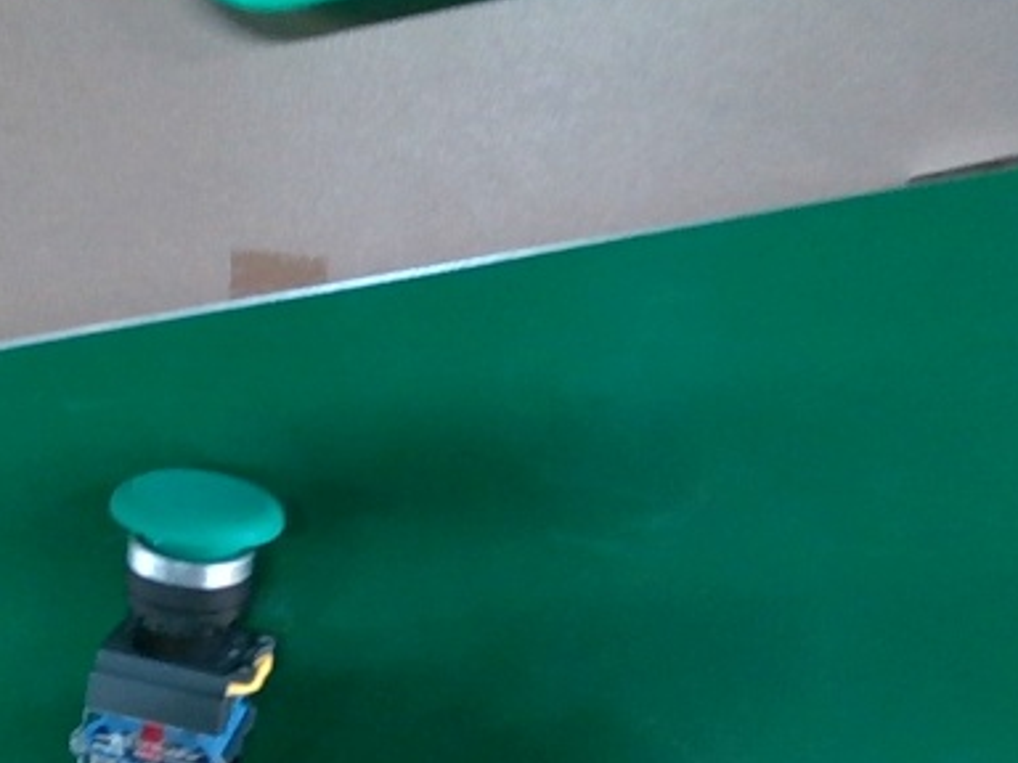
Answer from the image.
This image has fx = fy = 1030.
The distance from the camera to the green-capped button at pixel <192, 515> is 239mm.
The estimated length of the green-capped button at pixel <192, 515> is 40mm.
